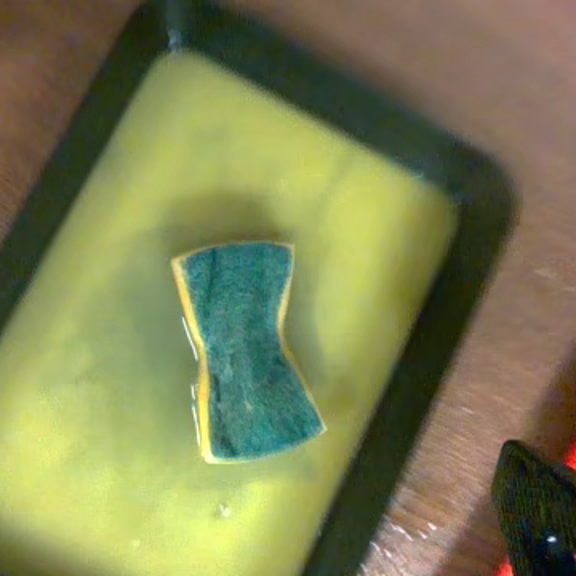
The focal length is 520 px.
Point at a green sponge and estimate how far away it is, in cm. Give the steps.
Pixel: (258, 415)
Opposite edges: (227, 245), (265, 455)
Size in pixels = √((265 − 227)² + (455 − 245)²) = 213 px
Real size ≈ 9.0 cm
Depth = focal length × real size / size in pixels = 520 × 9.0 / 213 = 22.0 cm
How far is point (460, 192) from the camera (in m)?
0.26
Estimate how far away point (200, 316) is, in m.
0.22
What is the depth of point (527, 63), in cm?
28.5
